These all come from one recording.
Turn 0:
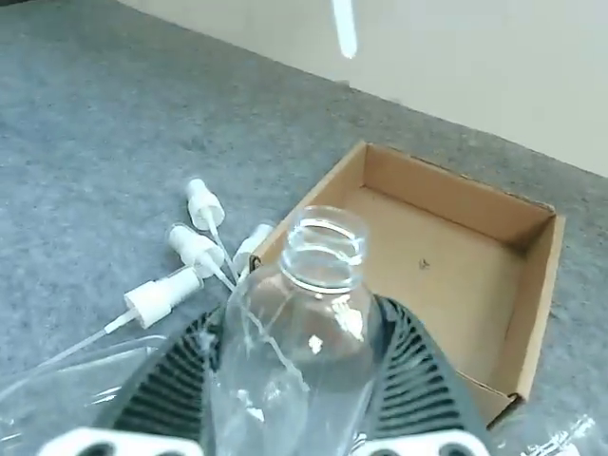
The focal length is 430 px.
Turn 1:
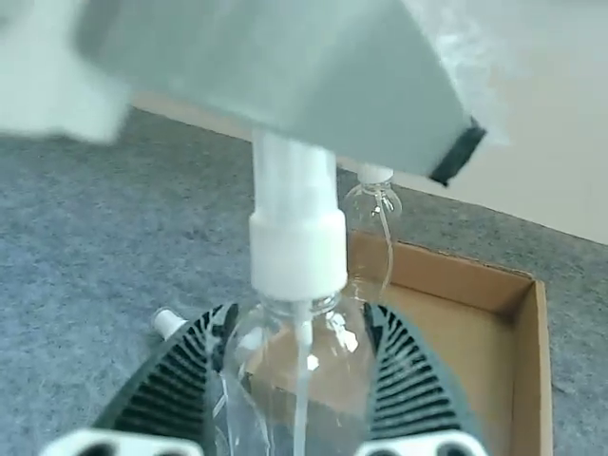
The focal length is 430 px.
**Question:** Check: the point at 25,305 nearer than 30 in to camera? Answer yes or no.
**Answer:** Yes.

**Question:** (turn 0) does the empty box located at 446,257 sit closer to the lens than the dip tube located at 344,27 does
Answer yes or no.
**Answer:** Yes.

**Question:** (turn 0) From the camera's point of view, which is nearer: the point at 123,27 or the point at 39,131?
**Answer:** The point at 39,131.

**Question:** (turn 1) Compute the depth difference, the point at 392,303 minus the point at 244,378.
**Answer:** 9.1 in.

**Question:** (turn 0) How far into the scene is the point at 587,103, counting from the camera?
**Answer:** 15.1 in.

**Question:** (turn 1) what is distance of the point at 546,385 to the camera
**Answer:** 9.1 in.

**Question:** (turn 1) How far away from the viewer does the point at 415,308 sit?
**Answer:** 13.0 in.

